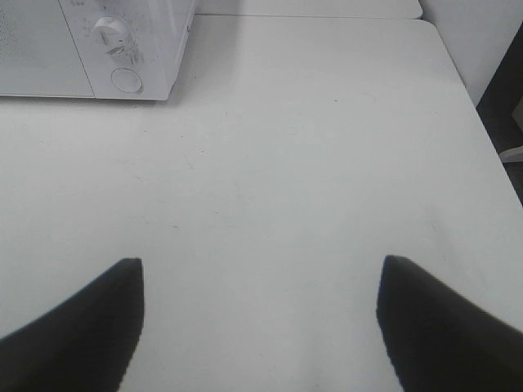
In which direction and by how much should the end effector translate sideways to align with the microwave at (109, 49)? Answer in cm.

15.7 to the left

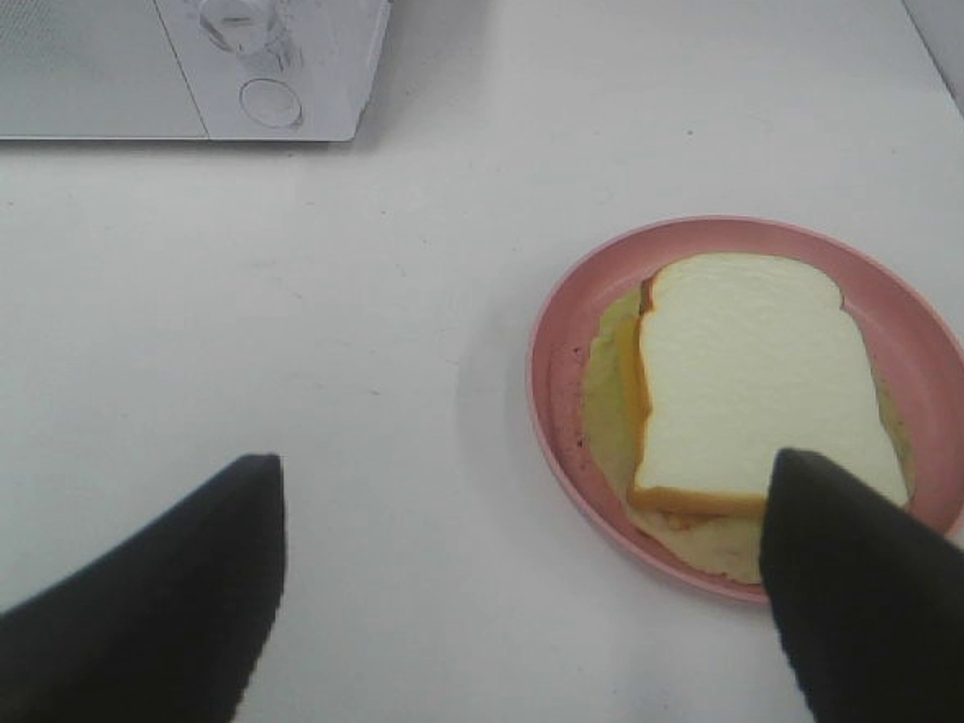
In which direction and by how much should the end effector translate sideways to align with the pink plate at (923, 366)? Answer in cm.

20.4 to the right

